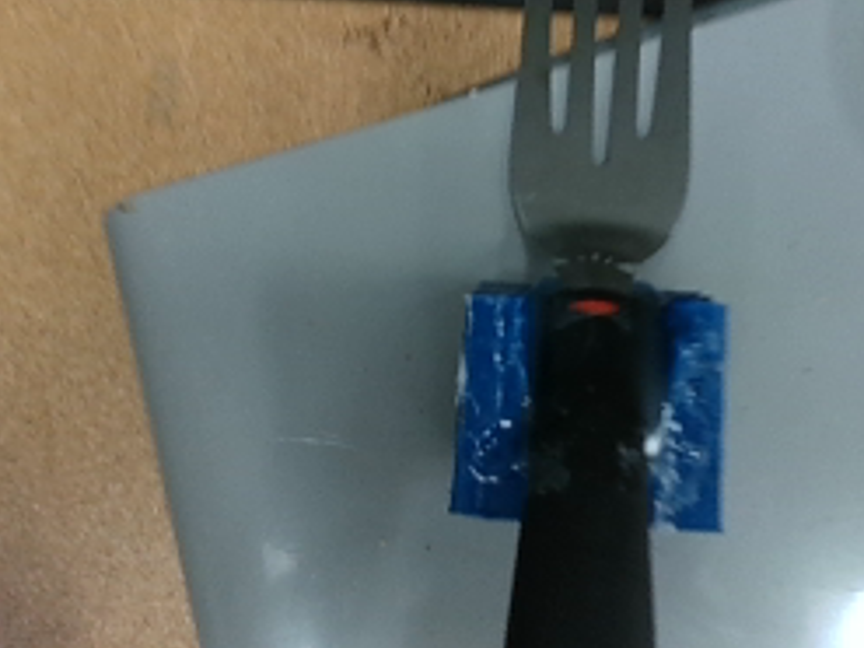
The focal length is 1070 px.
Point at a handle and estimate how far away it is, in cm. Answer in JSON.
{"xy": [582, 558], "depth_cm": 17.4}
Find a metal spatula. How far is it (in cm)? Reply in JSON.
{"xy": [599, 180], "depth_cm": 25.1}
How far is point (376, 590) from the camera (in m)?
0.228
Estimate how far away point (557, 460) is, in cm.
18.4
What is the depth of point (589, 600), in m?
0.170
